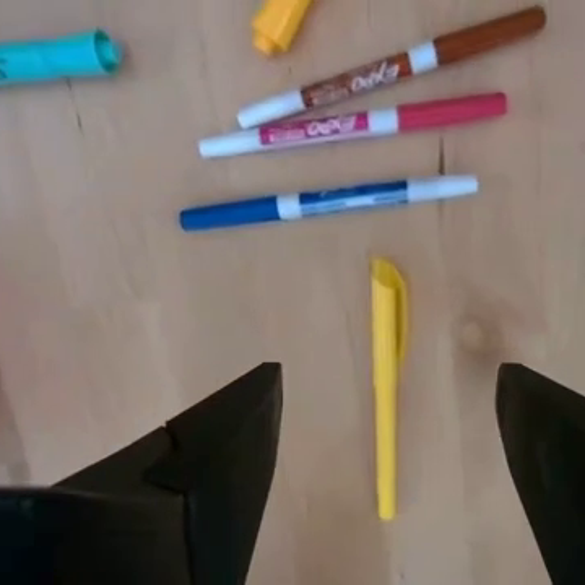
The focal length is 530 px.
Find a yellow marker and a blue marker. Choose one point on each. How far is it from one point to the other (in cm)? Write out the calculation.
Yellow marker: pixel (389, 283), depth ≈ 23.8 cm
Blue marker: pixel (294, 205), depth ≈ 23.1 cm
Difference in the image plane ≈ 5.4 cm
Depth difference = 23.8 - 23.1 = 0.7 cm
Straight-line distance = sqrt(difference in the image plane^2 + depth difference^2) = sqrt(5.4^2 + 0.7^2) = 5.4 cm
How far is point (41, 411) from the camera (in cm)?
27.0
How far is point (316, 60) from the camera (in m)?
0.227
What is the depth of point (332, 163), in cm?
23.5
